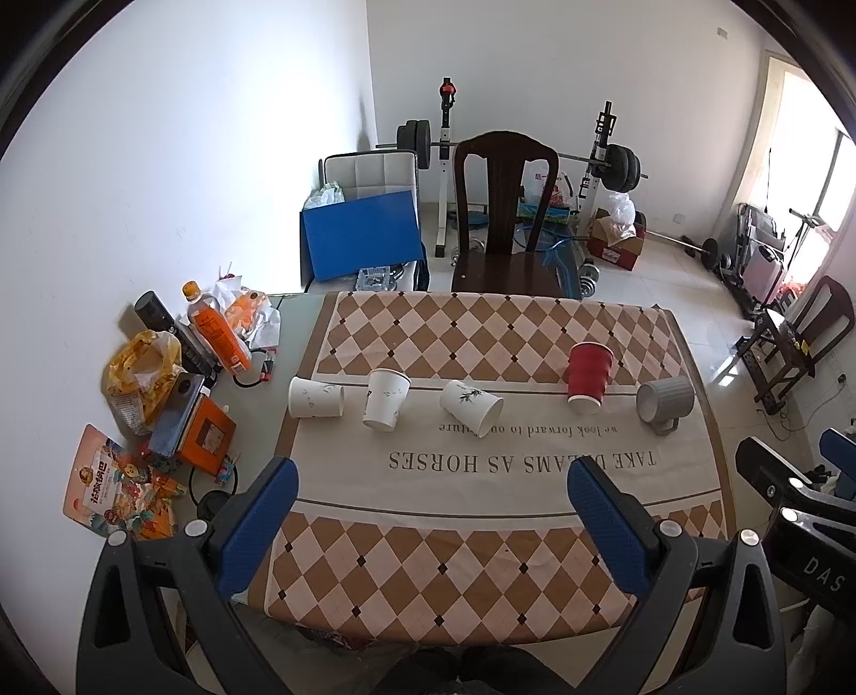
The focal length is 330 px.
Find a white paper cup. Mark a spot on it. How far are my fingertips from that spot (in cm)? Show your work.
Where the fingertips would meet: pixel (429, 448), depth ≈ 13.1 cm
White paper cup: pixel (316, 397), depth ≈ 54.0 cm
Forward = object depth - fingertip depth = 54.0 - 13.1 = 40.9 cm
Right of the fingertips ≈ -19.6 cm
Down from the fingertips ≈ 2.5 cm
Straight-line distance = sqrt(forward^2 + right^2 + down^2) = sqrt(40.9^2 + (-19.6)^2 + 2.5^2) = 45.4 cm
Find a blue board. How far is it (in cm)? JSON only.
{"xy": [361, 235], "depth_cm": 121.7}
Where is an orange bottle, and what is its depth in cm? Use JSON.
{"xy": [216, 336], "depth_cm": 53.9}
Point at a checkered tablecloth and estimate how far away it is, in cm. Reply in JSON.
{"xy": [481, 540], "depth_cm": 45.2}
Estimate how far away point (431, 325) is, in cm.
71.1
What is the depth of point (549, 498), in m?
0.487
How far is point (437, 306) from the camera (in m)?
0.745
